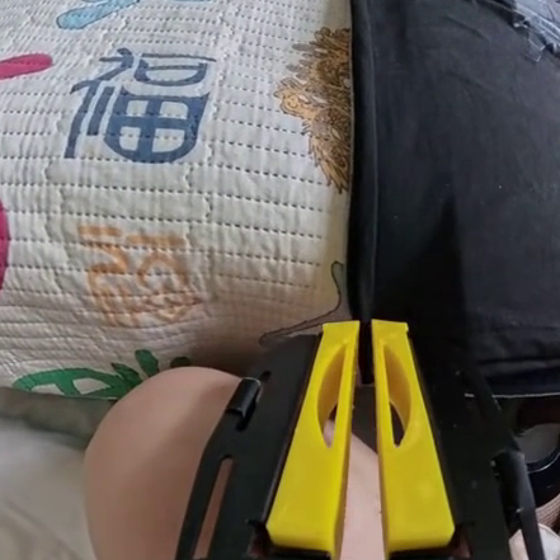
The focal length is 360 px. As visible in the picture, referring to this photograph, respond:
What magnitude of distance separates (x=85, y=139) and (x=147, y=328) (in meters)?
0.160

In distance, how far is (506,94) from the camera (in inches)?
12.93

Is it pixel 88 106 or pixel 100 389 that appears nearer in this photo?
pixel 88 106

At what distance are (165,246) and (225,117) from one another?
0.109 metres

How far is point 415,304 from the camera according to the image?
24.8cm

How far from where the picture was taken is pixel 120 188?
0.814 ft

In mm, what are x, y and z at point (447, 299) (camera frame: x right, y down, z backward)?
(127, 13, -251)

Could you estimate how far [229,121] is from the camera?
0.269 metres

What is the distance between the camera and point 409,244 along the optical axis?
0.850 feet

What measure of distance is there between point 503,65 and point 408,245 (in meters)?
0.315

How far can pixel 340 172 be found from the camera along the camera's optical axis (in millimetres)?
273

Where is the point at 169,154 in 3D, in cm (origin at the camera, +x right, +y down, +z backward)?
(-8.3, -9.2, -25.5)

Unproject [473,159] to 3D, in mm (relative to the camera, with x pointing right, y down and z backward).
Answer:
(174, -118, -291)

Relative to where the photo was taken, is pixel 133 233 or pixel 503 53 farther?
pixel 503 53

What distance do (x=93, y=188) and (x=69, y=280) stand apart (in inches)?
2.72

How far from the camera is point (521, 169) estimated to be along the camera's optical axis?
300 millimetres

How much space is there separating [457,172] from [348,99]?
0.394ft

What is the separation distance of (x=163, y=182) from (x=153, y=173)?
0.011m

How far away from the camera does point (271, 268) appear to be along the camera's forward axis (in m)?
0.272

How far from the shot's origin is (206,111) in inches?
10.61

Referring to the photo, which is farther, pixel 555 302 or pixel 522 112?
pixel 522 112
